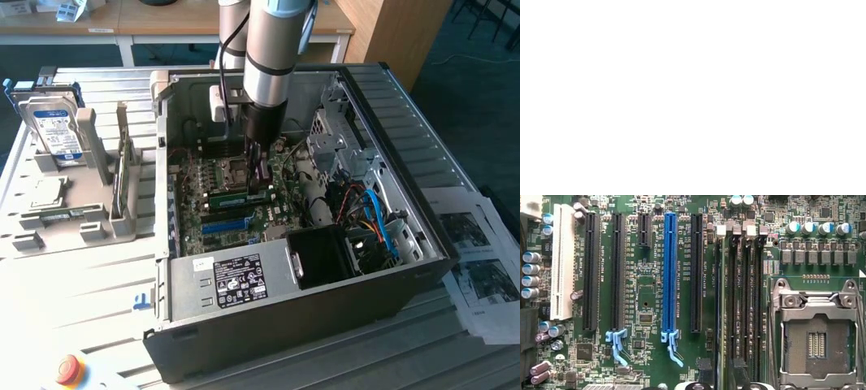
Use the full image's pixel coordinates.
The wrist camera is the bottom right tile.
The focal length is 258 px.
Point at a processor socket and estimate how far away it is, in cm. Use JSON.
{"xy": [814, 337], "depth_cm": 20.5}
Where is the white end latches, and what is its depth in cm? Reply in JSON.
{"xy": [721, 229], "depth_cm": 18.8}
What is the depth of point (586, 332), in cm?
20.4
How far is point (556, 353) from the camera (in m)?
0.202
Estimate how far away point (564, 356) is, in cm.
20.2
